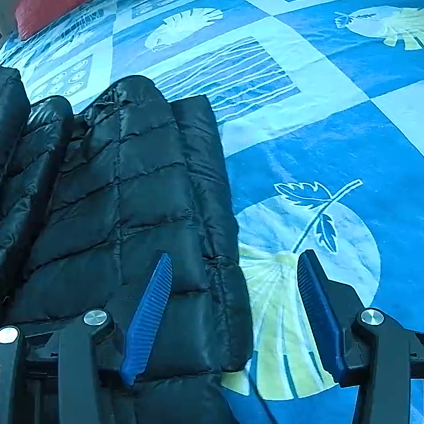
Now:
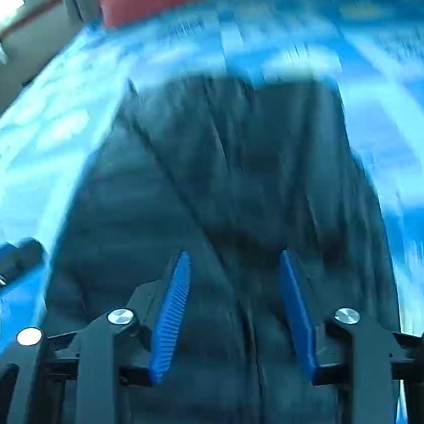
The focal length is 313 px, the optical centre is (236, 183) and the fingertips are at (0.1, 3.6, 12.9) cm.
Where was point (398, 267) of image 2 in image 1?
[268, 207]
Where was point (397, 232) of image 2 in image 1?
[265, 169]
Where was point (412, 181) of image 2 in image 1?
[286, 108]
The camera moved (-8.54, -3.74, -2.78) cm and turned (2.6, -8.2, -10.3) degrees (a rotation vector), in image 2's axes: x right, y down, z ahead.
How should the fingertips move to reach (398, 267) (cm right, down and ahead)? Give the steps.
Same point in image 1: (268, 207)
Lens distortion: too large to triangulate
Depth by eye: about 22.0 cm
Right of the camera: about 12.9 cm
Down from the camera: about 6.7 cm
From the fingertips = (right, down, depth) - fingertips = (12.9, 6.7, 22.0) - (0.1, 3.6, 12.9) = (12.8, 3.1, 9.1) cm
Is that point where the fingertips would close? no
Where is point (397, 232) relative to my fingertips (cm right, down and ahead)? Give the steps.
Same point in image 1: (265, 169)
Lens distortion: too large to triangulate
Depth by eye: about 24.1 cm
Right of the camera: about 13.8 cm
Down from the camera: about 4.2 cm
From the fingertips = (right, down, depth) - fingertips = (13.8, 4.2, 24.1) - (0.1, 3.6, 12.9) = (13.7, 0.6, 11.2) cm
Is that point where the fingertips would close? no
